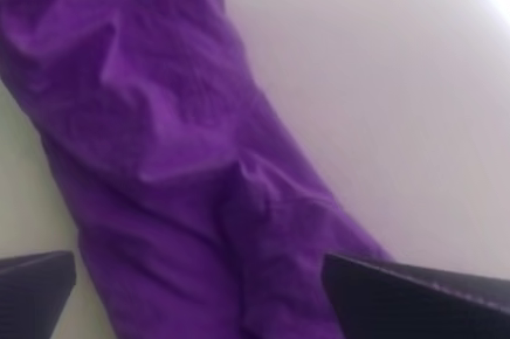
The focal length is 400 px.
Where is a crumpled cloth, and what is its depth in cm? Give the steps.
Pixel: (190, 221)
Opposite edges: (75, 221), (283, 127)
Size in pixels = sqrt((283 - 75)^2 + (221 - 127)^2) = 228 px
Physical size: about 12.4 cm
Depth = focal length * physical size / size in pixels = 400 * 12.4 / 228 = 21.8 cm
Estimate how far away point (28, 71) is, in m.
0.187
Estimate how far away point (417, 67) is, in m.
0.274
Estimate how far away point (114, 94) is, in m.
0.197
